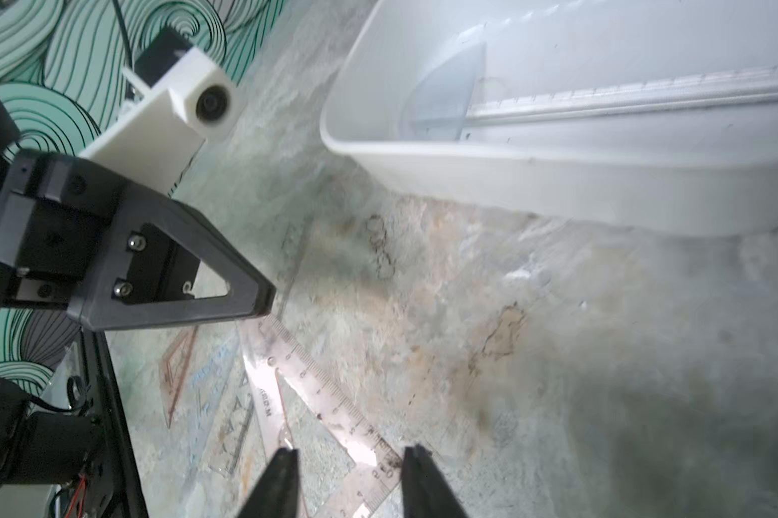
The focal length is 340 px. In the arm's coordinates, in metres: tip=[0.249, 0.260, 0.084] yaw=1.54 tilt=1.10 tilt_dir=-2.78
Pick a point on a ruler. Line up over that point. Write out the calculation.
Ruler: pixel (323, 402)
Going straight down, the gripper lands at: (458, 470)
Offset right in the picture ≈ -0.079 m
Offset up in the picture ≈ 0.035 m
Picture right, in the arm's axes = (cos(yaw), sin(yaw)) = (cos(1.54), sin(1.54)) = (0.031, 1.000)
Picture up, in the arm's axes = (-sin(yaw), cos(yaw)) = (-1.000, 0.031)
Move = offset right × picture right + offset up × picture up = -0.079 × (0.031, 1.000) + 0.035 × (-1.000, 0.031) = (-0.037, -0.078) m
Goal = tip + move = (0.249, 0.260) + (-0.037, -0.078) = (0.212, 0.182) m
Length of the move = √((-0.037)² + (-0.078)²) = 0.086 m
Already lined up (within 0.02 m)? 0.086 ≥ 0.02, so no
